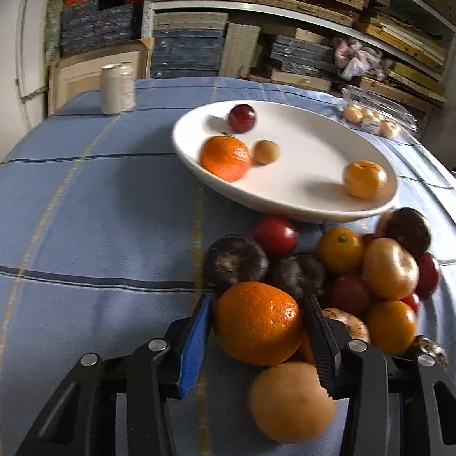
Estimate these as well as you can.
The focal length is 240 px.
In reality, the big orange is 4.5 centimetres wide.
From the lens, the pale yellow fruit at column 291, row 400 is about 9.0 centimetres away.
Of the two, the big orange and the blue cloth, the one nearest the camera is the big orange.
The tangerine appears at a camera distance of 18.5 centimetres.
